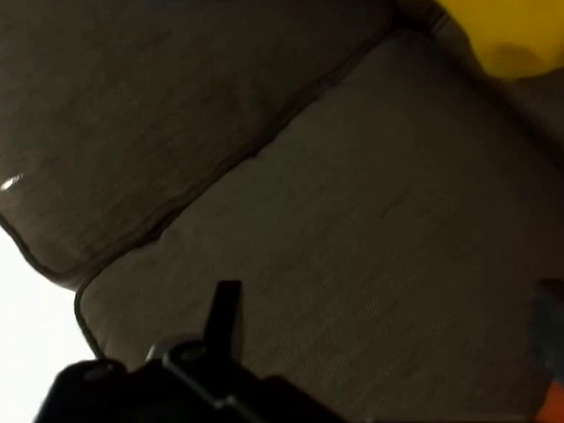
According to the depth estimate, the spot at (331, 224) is 49.7 centimetres from the camera.
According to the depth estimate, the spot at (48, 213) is 51.9 centimetres from the camera.
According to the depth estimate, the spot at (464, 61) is 55.7 centimetres from the camera.
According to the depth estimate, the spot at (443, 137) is 52.4 centimetres from the camera.
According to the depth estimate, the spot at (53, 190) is 51.6 centimetres from the camera.
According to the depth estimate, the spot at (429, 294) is 47.3 centimetres from the camera.
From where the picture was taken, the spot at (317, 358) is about 46.8 centimetres away.
